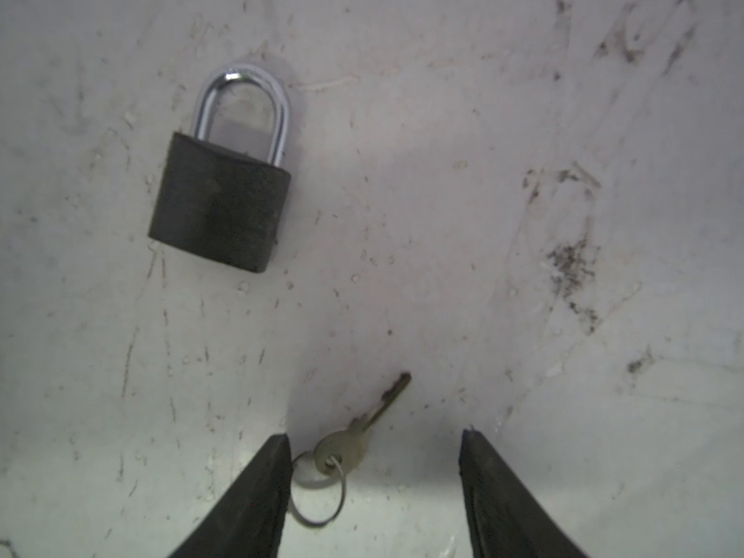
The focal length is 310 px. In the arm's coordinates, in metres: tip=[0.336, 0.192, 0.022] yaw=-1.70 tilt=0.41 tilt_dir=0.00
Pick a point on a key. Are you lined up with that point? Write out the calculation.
Key: at (345, 444)
Going straight down, the gripper lands at: (370, 437)
Error right in the picture ≈ -0.008 m
Error up in the picture ≈ -0.003 m
Picture right, in the arm's axes = (cos(yaw), sin(yaw)) = (cos(-1.70), sin(-1.70)) = (-0.129, -0.992)
Picture up, in the arm's axes = (-sin(yaw), cos(yaw)) = (0.992, -0.129)
Move = error right × picture right + error up × picture up = -0.008 × (-0.129, -0.992) + (-0.003) × (0.992, -0.129) = (-0.002, 0.008) m
Goal = tip + move = (0.336, 0.192) + (-0.002, 0.008) = (0.334, 0.200) m
Distance to move = √((-0.002)² + 0.008²) = 0.008 m
Lined up (within 0.02 m)? 0.008 < 0.02, so yes
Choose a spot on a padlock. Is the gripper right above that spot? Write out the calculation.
Padlock: at (221, 196)
Going straight down, the gripper lands at: (370, 437)
Error right in the picture ≈ -0.039 m
Error up in the picture ≈ 0.070 m
Picture right, in the arm's axes = (cos(yaw), sin(yaw)) = (cos(-1.70), sin(-1.70)) = (-0.129, -0.992)
Picture up, in the arm's axes = (-sin(yaw), cos(yaw)) = (0.992, -0.129)
Move = error right × picture right + error up × picture up = -0.039 × (-0.129, -0.992) + 0.070 × (0.992, -0.129) = (0.074, 0.030) m
Goal = tip + move = (0.336, 0.192) + (0.074, 0.030) = (0.410, 0.222) m
Distance to move = √(0.074² + 0.030²) = 0.080 m
Lined up (within 0.02 m)? 0.080 ≥ 0.02, so no
